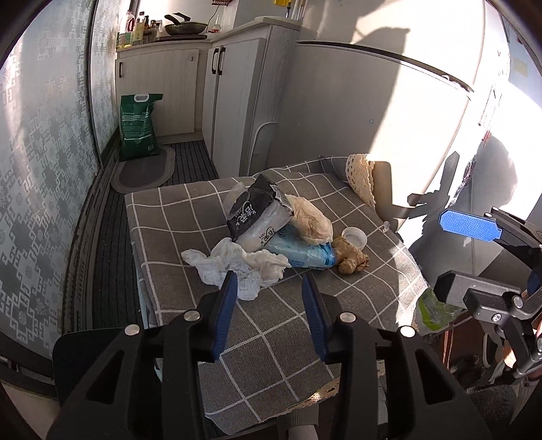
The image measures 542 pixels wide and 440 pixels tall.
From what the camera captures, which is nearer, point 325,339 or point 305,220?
point 325,339

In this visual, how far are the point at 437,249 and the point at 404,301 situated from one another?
0.501m

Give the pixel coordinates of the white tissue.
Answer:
[237, 267]

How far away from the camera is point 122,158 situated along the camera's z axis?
1022 millimetres

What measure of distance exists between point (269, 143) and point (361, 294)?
511 mm

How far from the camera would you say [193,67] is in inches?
37.06

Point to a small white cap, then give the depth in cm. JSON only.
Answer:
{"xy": [354, 237], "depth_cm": 23.3}

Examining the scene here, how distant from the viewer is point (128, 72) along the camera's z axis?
0.765m

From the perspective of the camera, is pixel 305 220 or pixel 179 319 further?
pixel 305 220

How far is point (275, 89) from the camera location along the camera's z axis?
46.0cm

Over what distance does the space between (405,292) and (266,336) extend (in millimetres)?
151

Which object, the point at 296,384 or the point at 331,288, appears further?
the point at 331,288

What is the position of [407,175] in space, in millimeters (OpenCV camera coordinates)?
(183, -65, 226)

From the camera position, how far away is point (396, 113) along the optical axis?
0.210 metres

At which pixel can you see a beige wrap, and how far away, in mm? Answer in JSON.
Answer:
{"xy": [310, 220], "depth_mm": 186}

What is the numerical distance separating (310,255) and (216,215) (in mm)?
107

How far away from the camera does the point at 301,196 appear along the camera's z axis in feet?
0.871

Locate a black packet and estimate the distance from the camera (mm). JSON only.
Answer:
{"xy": [252, 206], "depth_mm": 157}

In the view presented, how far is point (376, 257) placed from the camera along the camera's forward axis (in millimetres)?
216

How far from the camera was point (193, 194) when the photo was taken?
0.221 m

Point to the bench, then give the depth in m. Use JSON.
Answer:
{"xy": [176, 217], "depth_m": 0.200}

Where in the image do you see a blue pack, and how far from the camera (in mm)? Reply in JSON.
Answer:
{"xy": [301, 252], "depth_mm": 177}

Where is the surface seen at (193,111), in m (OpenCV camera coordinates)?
(-0.497, -0.748, 1.167)
